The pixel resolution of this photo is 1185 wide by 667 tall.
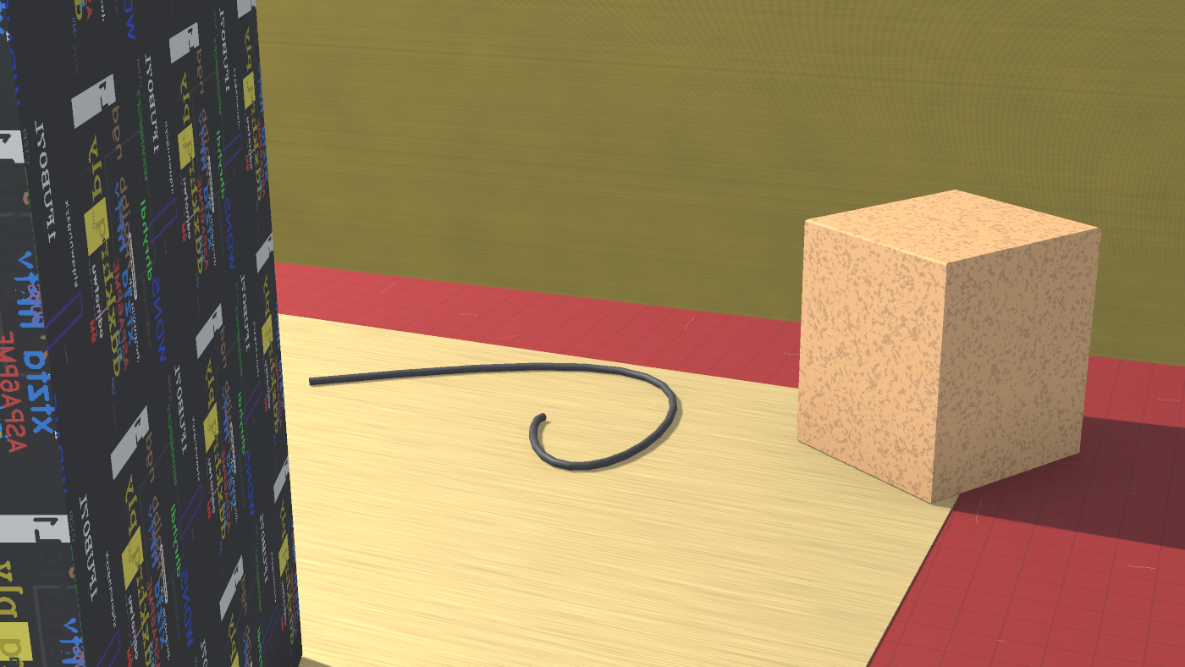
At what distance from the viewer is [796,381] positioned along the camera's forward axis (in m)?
0.782

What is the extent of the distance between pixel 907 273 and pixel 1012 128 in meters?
0.416

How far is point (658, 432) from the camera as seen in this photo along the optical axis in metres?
0.712

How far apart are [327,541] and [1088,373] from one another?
38.4 centimetres

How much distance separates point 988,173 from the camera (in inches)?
40.42

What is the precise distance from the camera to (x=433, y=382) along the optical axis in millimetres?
782

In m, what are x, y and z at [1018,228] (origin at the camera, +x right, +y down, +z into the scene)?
(0.172, -0.042, 0.662)

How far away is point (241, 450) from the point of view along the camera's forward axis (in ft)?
1.480

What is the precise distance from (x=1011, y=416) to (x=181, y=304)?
15.15 inches

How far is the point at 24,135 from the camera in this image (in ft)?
0.932

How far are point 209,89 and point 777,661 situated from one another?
26.1 cm

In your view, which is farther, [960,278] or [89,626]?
[960,278]

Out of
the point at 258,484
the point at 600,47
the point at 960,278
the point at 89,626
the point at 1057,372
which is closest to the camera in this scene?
the point at 89,626

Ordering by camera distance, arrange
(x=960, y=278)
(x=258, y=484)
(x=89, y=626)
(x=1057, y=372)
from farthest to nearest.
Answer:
(x=1057, y=372) > (x=960, y=278) > (x=258, y=484) > (x=89, y=626)

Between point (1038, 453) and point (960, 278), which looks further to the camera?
point (1038, 453)

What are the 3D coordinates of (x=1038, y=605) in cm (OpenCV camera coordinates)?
(15.6, 9.5, 57.2)

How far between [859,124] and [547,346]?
0.322m

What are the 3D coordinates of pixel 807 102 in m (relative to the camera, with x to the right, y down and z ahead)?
(0.138, -0.149, 1.056)

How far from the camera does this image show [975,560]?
23.79 inches

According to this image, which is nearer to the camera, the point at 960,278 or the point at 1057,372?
the point at 960,278

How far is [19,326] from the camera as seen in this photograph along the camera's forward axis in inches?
11.56

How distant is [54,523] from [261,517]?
0.561ft

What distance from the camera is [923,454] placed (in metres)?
0.646
